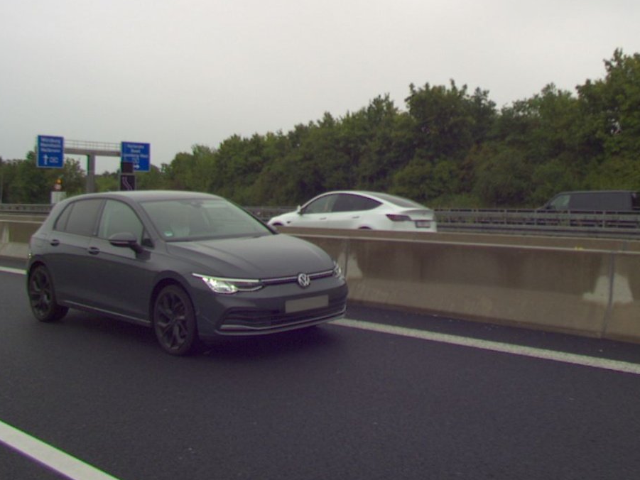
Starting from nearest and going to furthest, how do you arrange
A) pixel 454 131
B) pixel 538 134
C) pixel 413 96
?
1. pixel 538 134
2. pixel 454 131
3. pixel 413 96

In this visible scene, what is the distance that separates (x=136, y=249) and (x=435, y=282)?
332 centimetres

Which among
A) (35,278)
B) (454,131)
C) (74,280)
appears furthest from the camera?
(454,131)

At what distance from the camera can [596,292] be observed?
688cm

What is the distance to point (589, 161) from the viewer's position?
171 feet

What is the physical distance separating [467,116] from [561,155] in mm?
10737

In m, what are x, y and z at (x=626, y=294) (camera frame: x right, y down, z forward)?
(2.92, 0.50, 6.62)

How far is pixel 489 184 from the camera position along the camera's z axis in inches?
2177

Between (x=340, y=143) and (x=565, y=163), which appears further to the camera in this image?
(x=340, y=143)

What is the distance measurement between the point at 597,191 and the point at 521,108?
43.1 feet

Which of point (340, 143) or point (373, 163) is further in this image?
point (340, 143)

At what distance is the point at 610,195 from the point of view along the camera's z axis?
48.1 meters

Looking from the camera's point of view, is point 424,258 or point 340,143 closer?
point 424,258

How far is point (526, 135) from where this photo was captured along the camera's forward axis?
61744 millimetres

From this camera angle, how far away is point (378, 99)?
7548 cm

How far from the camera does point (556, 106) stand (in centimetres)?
5541

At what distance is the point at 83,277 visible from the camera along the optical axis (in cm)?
751

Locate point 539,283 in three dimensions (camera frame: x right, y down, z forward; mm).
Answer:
(2279, 438, 7265)

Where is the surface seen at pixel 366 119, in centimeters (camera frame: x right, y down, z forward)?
(519, -1270, 7606)

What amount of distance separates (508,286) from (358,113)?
230 feet

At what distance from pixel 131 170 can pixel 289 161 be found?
1696 centimetres

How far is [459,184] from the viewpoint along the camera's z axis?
6086cm

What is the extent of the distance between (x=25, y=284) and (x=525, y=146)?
54798mm
